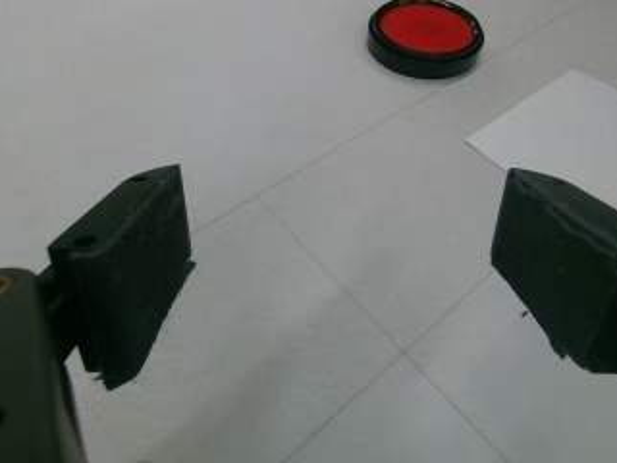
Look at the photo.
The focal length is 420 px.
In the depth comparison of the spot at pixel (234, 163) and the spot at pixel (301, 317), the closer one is the spot at pixel (301, 317).
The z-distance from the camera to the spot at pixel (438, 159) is 20.6 cm.
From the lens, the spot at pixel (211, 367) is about 14.7 cm away.
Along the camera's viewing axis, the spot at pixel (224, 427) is 13.6 cm out.
